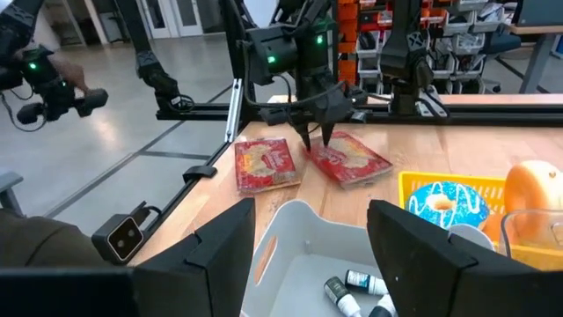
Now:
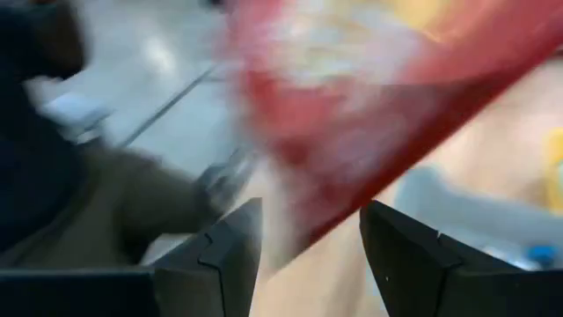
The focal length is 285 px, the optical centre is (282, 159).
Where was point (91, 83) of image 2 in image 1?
[12, 156]
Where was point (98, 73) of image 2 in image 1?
[22, 146]
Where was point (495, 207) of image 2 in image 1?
[355, 234]
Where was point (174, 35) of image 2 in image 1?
[117, 111]
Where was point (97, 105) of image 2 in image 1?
[6, 172]
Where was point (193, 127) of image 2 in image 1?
[126, 200]
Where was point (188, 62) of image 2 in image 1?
[128, 137]
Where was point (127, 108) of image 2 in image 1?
[52, 182]
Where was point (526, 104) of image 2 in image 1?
[394, 159]
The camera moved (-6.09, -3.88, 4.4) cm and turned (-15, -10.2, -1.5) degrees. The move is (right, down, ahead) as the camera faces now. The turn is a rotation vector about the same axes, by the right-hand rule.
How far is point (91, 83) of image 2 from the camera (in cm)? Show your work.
In image 1: (12, 156)
Lens distortion: small
Without the rotation = (12, 156) rotated by (15, 10.2, 1.5) degrees = (89, 79)
Disparity in y = 79 - 83 = -4 px, too small to triangulate
Estimated depth ~ 283.2 cm
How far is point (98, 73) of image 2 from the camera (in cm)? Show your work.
In image 1: (22, 146)
Lens distortion: small
Without the rotation = (22, 146) rotated by (15, 10.2, 1.5) degrees = (95, 70)
Disparity in x = 95 - 98 = -3 px, too small to triangulate
Estimated depth ~ 298.2 cm
